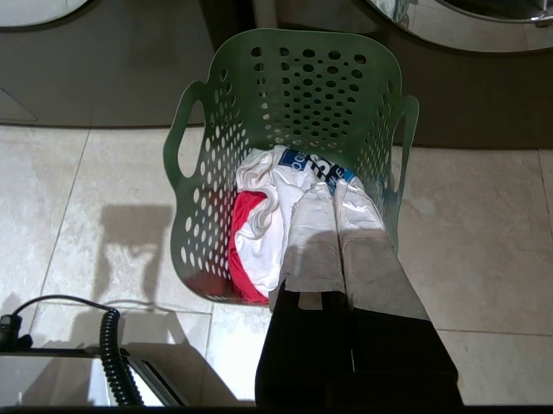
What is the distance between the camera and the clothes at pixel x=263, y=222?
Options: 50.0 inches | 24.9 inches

24.9 inches

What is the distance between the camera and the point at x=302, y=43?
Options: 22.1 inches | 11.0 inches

22.1 inches

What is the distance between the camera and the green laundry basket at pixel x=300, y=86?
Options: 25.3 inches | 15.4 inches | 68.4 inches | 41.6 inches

25.3 inches

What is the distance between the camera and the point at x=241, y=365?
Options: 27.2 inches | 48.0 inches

27.2 inches

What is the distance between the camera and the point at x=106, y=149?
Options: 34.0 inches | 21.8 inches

34.0 inches

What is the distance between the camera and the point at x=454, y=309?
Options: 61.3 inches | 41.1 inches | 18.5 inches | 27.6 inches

27.6 inches

